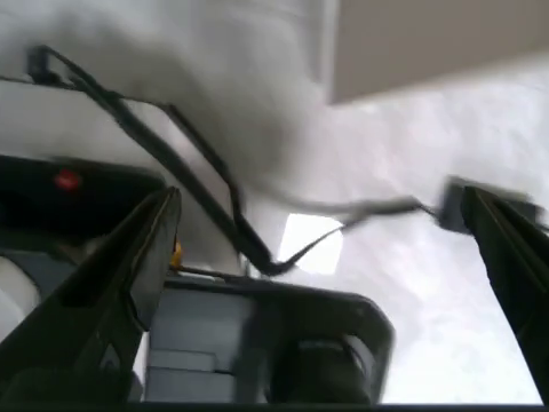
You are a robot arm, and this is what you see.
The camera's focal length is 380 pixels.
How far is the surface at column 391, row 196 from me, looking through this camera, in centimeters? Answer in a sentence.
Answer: The distance between the lens and the surface at column 391, row 196 is 80.9 centimeters.
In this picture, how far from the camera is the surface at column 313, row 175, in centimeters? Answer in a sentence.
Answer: The range from the camera to the surface at column 313, row 175 is 80.6 centimeters.
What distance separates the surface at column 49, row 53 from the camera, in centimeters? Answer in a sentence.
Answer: The surface at column 49, row 53 has a depth from the camera of 74.1 centimeters.
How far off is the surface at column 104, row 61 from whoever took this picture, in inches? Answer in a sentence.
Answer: The surface at column 104, row 61 is at a depth of 29.2 inches.
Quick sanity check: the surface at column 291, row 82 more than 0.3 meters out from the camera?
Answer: yes
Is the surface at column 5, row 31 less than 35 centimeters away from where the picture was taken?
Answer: no
